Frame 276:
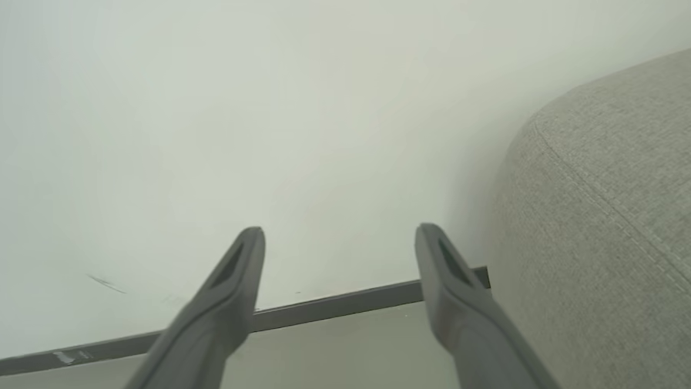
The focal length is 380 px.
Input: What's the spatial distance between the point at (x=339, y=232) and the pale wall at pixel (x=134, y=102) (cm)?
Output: It's about 27.8 cm.
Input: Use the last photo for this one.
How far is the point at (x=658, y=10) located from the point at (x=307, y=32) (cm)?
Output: That's roughly 31.2 cm.
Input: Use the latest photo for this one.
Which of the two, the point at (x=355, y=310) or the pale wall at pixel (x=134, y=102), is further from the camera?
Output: The point at (x=355, y=310) sits farther back.
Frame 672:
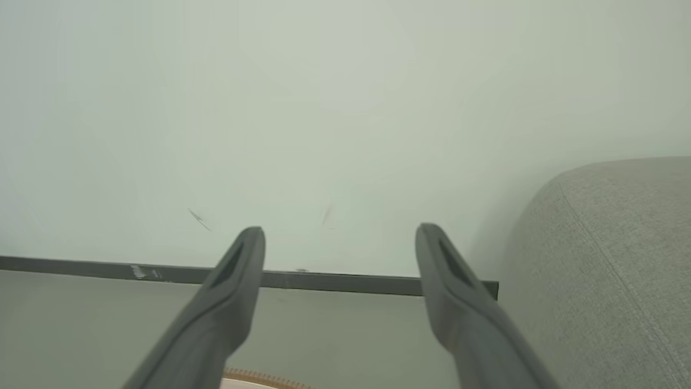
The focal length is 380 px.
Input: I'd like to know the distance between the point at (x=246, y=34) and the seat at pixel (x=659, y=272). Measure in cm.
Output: Around 51.7 cm.
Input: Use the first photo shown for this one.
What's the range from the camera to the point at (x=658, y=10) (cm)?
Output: That's 35.4 cm.
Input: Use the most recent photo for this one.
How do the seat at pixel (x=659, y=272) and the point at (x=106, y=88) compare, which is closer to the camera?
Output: The seat at pixel (x=659, y=272) is nearer.
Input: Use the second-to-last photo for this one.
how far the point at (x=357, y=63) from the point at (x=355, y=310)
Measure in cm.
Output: Estimated: 36.2 cm.
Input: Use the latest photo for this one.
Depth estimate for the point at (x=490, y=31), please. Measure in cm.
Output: 47.8 cm from the camera.
